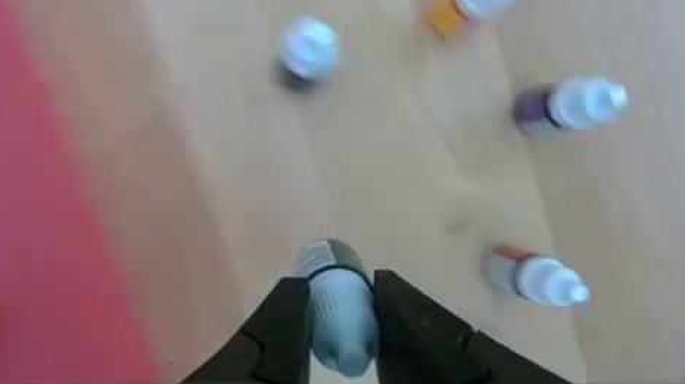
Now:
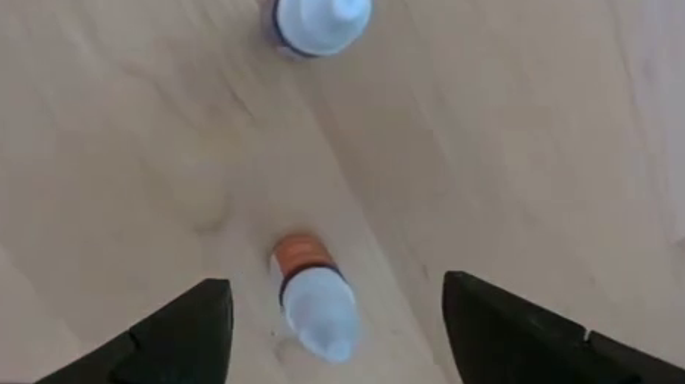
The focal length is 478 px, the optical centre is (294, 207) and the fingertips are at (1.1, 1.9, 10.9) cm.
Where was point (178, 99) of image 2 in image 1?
[457, 145]
